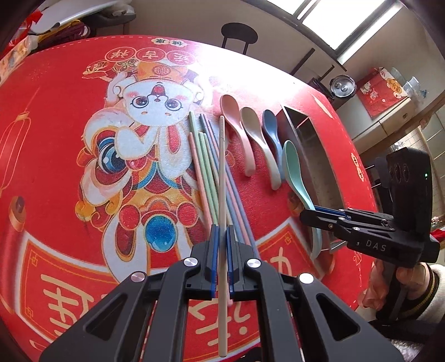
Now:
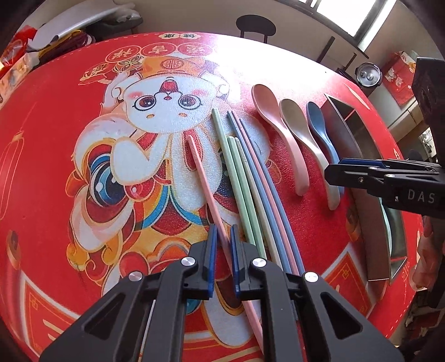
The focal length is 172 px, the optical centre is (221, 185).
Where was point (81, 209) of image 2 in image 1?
[90, 175]
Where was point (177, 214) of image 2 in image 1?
[161, 181]
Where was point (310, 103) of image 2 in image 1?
[267, 111]
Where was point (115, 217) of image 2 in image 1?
[117, 180]
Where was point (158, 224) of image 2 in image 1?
[148, 186]
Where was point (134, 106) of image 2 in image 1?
[132, 103]
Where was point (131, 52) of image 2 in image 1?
[128, 53]
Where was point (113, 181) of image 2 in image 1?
[116, 156]
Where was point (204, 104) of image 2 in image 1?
[184, 107]
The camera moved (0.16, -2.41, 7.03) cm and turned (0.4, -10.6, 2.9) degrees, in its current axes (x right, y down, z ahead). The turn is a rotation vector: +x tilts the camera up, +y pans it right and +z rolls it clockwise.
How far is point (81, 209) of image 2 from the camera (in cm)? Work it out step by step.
Same point in image 1: (90, 175)
Lens distortion: too large to triangulate
Depth by eye ≈ 11.1 cm
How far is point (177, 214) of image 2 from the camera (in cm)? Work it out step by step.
Same point in image 1: (161, 181)
Lens distortion: small
With the camera's turn undone = (161, 181) rotated by (-0.4, 10.6, -2.9) degrees = (195, 184)
Disparity in y = 184 − 214 = -30 px
Pixels from centre = 184 − 185 = -1 px
Depth = (focal length × move down − pixels from centre × move ahead) / disparity = (172 × (-2.41) − (-1) × 7.03) / (-30) = (-414.52 − (-7.03)) / (-30) = -407.49 / (-30) = 13.6 cm
